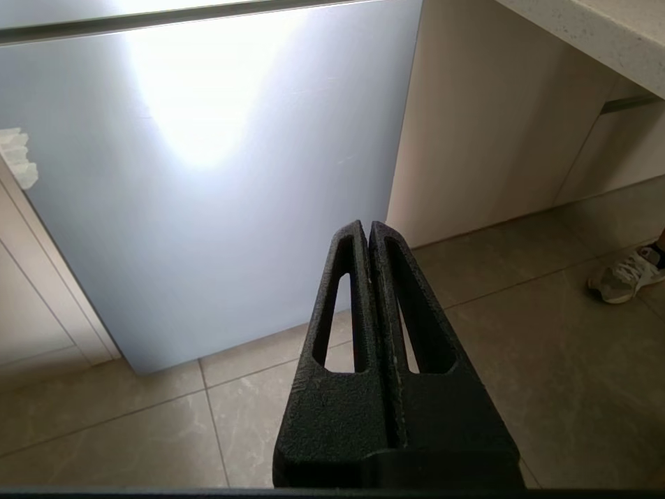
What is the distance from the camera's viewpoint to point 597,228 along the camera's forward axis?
1.515 m

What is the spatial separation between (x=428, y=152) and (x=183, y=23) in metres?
0.615

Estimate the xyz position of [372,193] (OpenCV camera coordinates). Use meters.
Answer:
(0.079, -0.117, 0.937)

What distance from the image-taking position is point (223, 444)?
3.293 feet

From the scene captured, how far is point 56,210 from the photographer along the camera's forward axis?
688mm

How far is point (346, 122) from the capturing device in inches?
31.01

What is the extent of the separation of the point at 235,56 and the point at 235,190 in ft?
0.760

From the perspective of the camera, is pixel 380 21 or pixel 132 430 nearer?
pixel 380 21

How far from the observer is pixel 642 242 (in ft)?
4.877

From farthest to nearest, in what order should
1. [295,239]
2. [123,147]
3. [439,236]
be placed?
[439,236]
[295,239]
[123,147]

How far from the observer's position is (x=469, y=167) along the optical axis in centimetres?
112.8

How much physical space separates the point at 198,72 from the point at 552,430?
3.516 feet

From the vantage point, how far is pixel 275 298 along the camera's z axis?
1.057 meters

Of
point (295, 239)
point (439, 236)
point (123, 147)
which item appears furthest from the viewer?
point (439, 236)

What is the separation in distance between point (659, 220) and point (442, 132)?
1.034 m

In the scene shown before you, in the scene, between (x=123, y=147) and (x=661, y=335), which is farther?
(x=661, y=335)

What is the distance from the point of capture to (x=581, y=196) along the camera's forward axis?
4.738 feet

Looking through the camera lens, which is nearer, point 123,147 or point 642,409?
point 123,147

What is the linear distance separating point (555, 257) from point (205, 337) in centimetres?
106.6

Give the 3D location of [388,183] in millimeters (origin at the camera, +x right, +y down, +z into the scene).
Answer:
(112, -137, 938)

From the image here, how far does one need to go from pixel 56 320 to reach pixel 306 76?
0.730 m

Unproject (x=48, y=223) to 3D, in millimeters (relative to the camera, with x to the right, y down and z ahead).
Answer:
(-438, -40, 699)

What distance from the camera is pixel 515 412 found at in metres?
1.099
